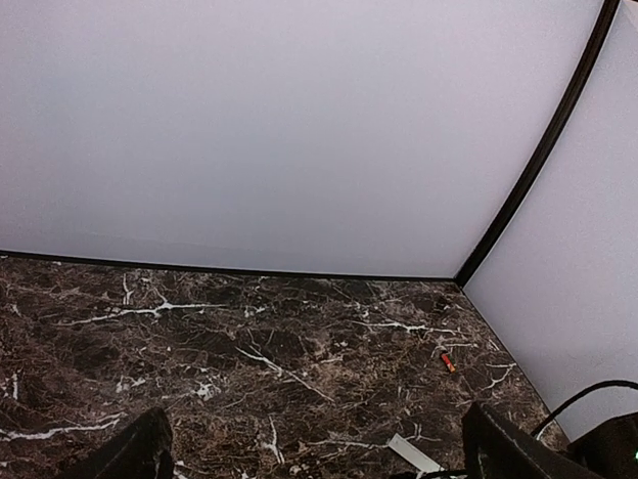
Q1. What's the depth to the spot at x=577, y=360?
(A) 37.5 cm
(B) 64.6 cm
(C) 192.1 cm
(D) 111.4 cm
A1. (B)

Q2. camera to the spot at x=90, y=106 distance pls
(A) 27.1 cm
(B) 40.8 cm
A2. (B)

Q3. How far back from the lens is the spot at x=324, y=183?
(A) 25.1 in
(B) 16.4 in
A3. (A)

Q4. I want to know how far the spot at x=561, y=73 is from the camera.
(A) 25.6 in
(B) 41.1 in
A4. (A)

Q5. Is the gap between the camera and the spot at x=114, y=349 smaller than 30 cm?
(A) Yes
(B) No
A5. (B)

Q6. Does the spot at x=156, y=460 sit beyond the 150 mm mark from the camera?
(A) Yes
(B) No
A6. (B)

